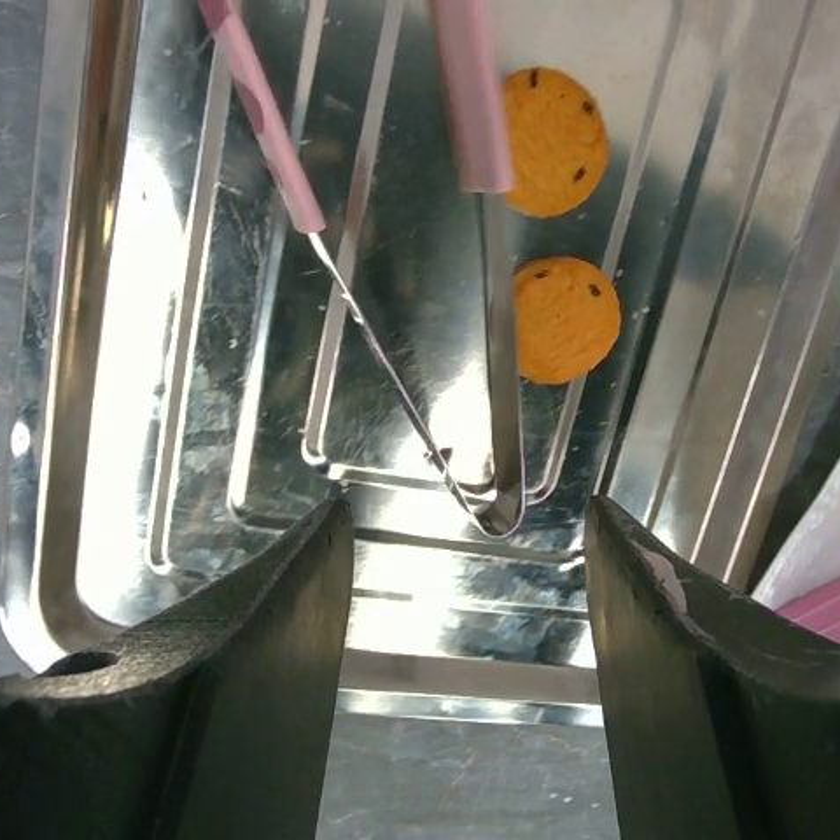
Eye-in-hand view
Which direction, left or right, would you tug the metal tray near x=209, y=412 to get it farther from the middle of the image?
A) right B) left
B)

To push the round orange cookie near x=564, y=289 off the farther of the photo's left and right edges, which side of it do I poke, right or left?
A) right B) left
A)

